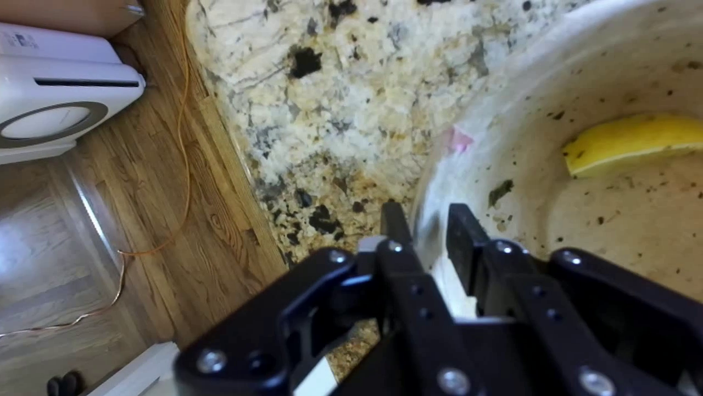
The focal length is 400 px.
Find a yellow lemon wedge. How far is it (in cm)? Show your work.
Position in the image: (633, 139)
Opposite edges: (627, 116), (639, 163)
Span in the image = √((639 − 627)² + (163 − 116)²) = 49 px
Actual span ≈ 2.2 cm
Depth = focal length × actual span ÷ span in the image = 400 × 2.2 ÷ 49 = 18.0 cm
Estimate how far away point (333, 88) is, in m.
0.233
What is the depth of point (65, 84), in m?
1.081
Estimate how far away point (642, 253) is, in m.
0.200
